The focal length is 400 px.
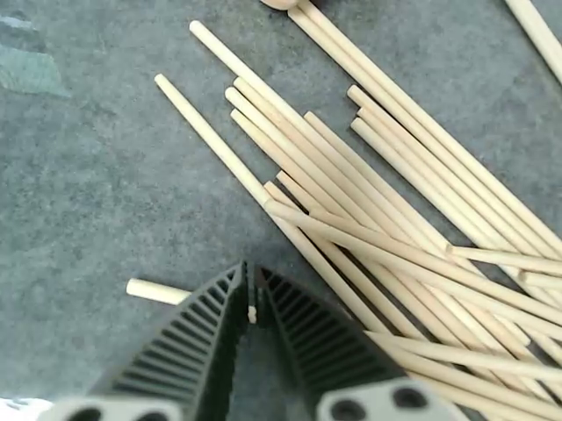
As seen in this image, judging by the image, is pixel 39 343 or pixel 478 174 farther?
pixel 478 174

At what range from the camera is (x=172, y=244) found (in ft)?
0.494

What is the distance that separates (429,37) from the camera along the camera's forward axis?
197mm

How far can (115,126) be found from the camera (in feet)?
0.516

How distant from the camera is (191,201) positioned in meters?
0.156

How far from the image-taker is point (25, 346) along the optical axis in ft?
0.438

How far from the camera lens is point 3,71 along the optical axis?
0.154 m

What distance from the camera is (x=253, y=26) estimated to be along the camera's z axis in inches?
7.09

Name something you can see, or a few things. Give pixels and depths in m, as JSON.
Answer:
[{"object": "single chopstick", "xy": [154, 290], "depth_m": 0.142}]

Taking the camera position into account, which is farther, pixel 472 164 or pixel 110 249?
pixel 472 164

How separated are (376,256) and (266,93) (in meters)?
0.082

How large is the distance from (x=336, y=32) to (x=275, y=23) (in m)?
0.028

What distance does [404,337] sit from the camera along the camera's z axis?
0.514ft

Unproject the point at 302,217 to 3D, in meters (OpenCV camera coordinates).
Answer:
(0.009, 0.003, 0.155)

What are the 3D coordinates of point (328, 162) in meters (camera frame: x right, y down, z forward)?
(0.021, -0.020, 0.165)

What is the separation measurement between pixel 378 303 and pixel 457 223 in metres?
0.050

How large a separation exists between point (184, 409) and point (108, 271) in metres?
0.087

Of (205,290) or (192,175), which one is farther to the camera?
(192,175)
